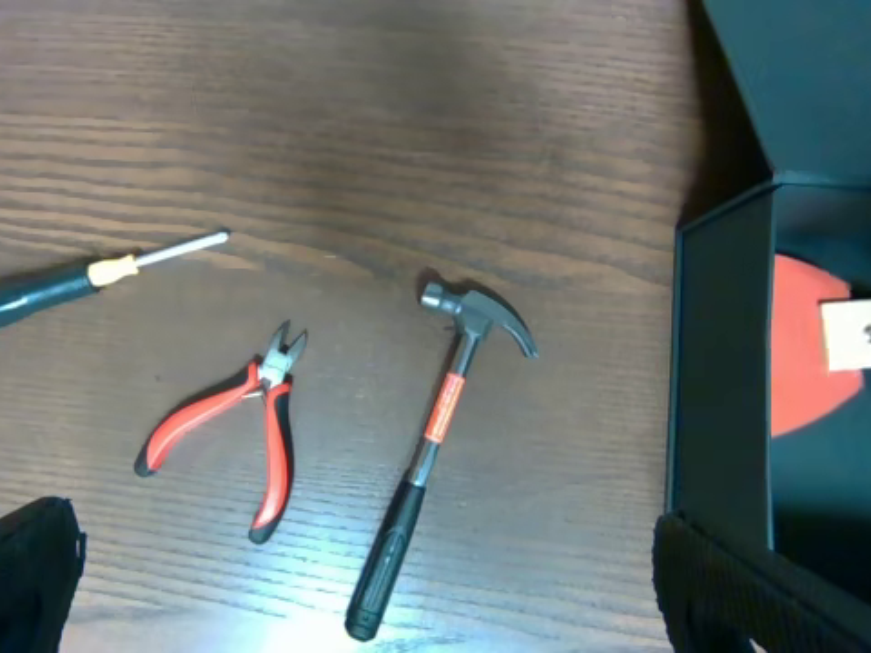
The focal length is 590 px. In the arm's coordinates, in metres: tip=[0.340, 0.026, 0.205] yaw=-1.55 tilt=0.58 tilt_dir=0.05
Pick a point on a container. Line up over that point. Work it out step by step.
Container: pixel (719, 363)
Where the gripper would land: (372, 440)
Gap right in the picture ~ 0.157 m
Gap up in the picture ~ 0.040 m
Picture right, in the arm's axes = (cos(yaw), sin(yaw)) = (cos(-1.55), sin(-1.55)) = (0.021, -1.000)
Picture up, in the arm's axes = (-sin(yaw), cos(yaw)) = (1.000, 0.021)
Move = gap right * picture right + gap up * picture up = 0.157 * (0.021, -1.000) + 0.040 * (1.000, 0.021) = (0.043, -0.156) m
Goal = tip + move = (0.340, 0.026) + (0.043, -0.156) = (0.383, -0.130) m
Length of the move = sqrt(0.043**2 + (-0.156)**2) = 0.162 m
Already lined up (within 0.02 m)? 0.162 >= 0.02, so no
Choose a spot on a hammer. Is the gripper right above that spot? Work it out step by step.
Hammer: pixel (436, 436)
Where the gripper would land: (372, 440)
Gap right in the picture ~ 0.032 m
Gap up in the picture ~ 0.003 m
Picture right, in the arm's axes = (cos(yaw), sin(yaw)) = (cos(-1.55), sin(-1.55)) = (0.021, -1.000)
Picture up, in the arm's axes = (-sin(yaw), cos(yaw)) = (1.000, 0.021)
Move = gap right * picture right + gap up * picture up = 0.032 * (0.021, -1.000) + 0.003 * (1.000, 0.021) = (0.004, -0.032) m
Goal = tip + move = (0.340, 0.026) + (0.004, -0.032) = (0.344, -0.006) m
Length of the move = sqrt(0.004**2 + (-0.032)**2) = 0.032 m
Lined up (within 0.02 m)? 0.032 >= 0.02, so no
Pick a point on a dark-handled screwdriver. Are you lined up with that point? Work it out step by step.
Dark-handled screwdriver: pixel (57, 287)
Where the gripper would land: (372, 440)
Gap right in the picture ~ -0.165 m
Gap up in the picture ~ 0.077 m
Picture right, in the arm's axes = (cos(yaw), sin(yaw)) = (cos(-1.55), sin(-1.55)) = (0.021, -1.000)
Picture up, in the arm's axes = (-sin(yaw), cos(yaw)) = (1.000, 0.021)
Move = gap right * picture right + gap up * picture up = -0.165 * (0.021, -1.000) + 0.077 * (1.000, 0.021) = (0.074, 0.167) m
Goal = tip + move = (0.340, 0.026) + (0.074, 0.167) = (0.414, 0.193) m
Length of the move = sqrt(0.074**2 + 0.167**2) = 0.183 m
Lined up (within 0.02 m)? 0.183 >= 0.02, so no
